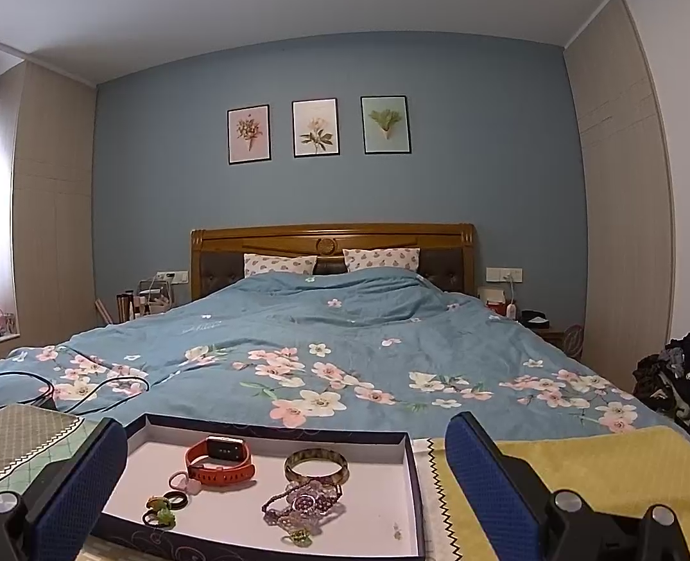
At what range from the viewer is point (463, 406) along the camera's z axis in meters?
0.721

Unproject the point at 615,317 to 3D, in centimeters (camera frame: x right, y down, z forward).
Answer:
(166.1, 18.1, 197.5)

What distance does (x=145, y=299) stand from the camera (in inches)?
96.63

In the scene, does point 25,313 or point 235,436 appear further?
point 25,313

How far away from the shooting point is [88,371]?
0.901 m

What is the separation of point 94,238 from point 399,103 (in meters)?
2.489

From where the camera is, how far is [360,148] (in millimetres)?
2446

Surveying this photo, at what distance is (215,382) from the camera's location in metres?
0.712

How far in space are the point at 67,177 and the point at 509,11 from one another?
3280 millimetres

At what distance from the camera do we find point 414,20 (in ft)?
7.258

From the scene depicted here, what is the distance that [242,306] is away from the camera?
70.16 inches

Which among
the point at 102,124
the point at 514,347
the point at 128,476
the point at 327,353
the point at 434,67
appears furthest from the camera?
the point at 102,124

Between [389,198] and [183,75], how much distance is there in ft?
5.856

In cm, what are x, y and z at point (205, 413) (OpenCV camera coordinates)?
(-23.0, 22.2, 60.3)

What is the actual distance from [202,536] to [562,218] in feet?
8.920

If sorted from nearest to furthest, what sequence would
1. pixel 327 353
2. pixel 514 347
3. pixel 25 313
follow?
pixel 327 353 → pixel 514 347 → pixel 25 313

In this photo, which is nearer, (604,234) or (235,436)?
(235,436)

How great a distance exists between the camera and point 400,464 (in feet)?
1.216

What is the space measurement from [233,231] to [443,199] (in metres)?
1.367

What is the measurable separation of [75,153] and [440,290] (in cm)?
279.1

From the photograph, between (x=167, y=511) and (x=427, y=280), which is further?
(x=427, y=280)

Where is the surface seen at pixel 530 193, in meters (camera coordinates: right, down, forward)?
(1.239, -0.585, 2.368)

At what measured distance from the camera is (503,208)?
2.395 m
